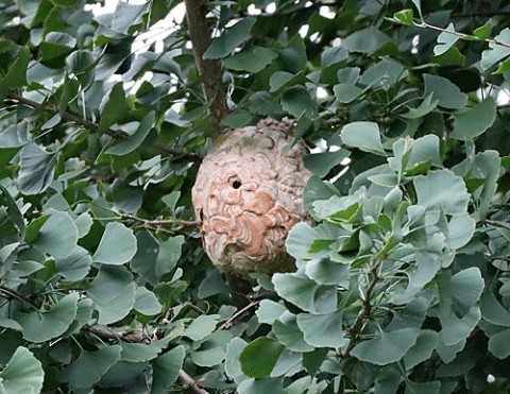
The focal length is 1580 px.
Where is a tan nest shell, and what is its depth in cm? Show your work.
Pixel: (251, 198)
Edges: (237, 273), (267, 119)
Span in pixels = sqrt((267 - 237)^2 + (273 - 119)^2) = 157 px
Real span ≈ 20.9 cm
Depth = focal length * real span / span in pixels = 1580 * 20.9 / 157 = 210.3 cm
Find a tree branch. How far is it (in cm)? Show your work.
Pixel: (97, 127)
Edges: (7, 96), (199, 159)
Span in pixels = sqrt((199 - 7)^2 + (159 - 96)^2) = 202 px
Real span ≈ 26.9 cm
Depth = focal length * real span / span in pixels = 1580 * 26.9 / 202 = 210.4 cm
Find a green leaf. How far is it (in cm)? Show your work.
Pixel: (387, 346)
Edges: (352, 355), (418, 336)
Span in pixels = sqrt((418 - 352)^2 + (355 - 336)^2) = 69 px
Real span ≈ 7.2 cm
Depth = focal length * real span / span in pixels = 1580 * 7.2 / 69 = 164.9 cm
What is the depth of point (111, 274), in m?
1.866
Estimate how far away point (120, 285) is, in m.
1.854
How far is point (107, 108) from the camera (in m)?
2.042
